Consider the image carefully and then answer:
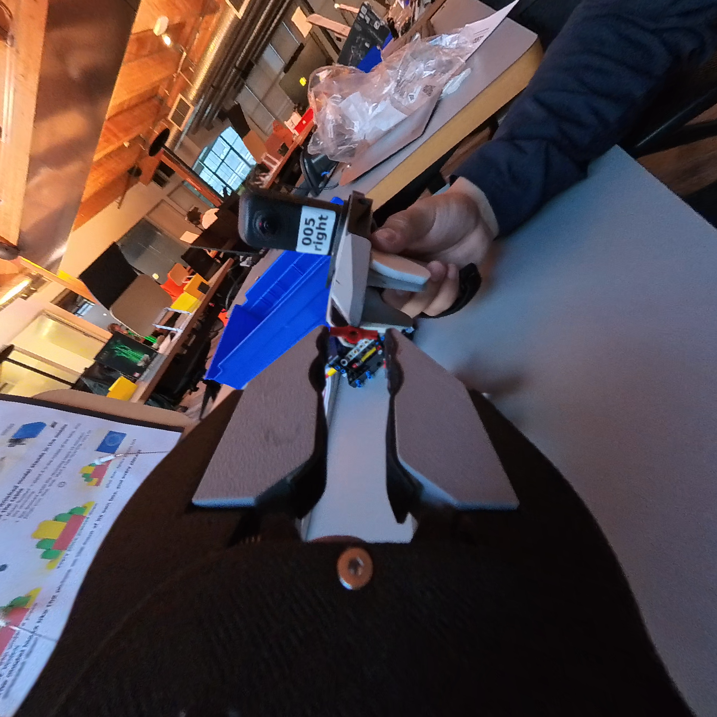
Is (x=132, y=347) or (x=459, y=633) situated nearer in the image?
(x=459, y=633)

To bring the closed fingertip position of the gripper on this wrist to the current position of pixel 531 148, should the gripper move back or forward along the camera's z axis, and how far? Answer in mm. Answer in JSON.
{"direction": "forward", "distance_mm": 104}

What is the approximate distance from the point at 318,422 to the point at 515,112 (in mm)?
334

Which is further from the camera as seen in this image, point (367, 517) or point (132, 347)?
point (132, 347)

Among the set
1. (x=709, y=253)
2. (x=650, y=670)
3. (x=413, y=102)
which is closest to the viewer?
(x=650, y=670)

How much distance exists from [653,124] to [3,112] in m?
5.774

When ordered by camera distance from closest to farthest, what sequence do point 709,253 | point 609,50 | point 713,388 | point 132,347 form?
point 713,388 → point 709,253 → point 609,50 → point 132,347

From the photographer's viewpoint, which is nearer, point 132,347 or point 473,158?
point 473,158

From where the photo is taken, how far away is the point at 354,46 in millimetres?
1930

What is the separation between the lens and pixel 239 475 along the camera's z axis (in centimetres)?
6.9

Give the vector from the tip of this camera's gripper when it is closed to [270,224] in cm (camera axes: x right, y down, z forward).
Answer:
(-7.3, -9.6, 9.7)

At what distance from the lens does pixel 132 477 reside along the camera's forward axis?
402mm

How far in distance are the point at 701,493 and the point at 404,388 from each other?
0.482 ft

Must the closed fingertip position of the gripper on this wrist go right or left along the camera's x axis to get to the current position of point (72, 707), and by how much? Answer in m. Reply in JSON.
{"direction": "left", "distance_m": 0.035}

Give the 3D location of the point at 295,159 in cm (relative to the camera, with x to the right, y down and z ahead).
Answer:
(-72.2, -227.1, 342.9)

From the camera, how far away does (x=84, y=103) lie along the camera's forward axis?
338.2 cm

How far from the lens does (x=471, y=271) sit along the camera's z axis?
0.809 feet

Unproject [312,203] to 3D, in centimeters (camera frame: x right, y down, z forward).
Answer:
(-3.9, -13.0, 25.3)

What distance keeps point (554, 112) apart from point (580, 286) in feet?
0.523

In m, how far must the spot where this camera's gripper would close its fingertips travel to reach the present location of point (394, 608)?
0.119

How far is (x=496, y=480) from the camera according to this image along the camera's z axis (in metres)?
0.068

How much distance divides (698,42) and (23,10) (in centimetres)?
503.8

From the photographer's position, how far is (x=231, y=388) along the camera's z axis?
25.69 inches

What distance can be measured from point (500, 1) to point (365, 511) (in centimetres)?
114.5

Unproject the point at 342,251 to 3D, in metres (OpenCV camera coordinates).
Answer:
(-0.009, -0.062, 0.175)

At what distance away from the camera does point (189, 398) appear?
10.598 feet

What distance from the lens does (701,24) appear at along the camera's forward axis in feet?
0.708
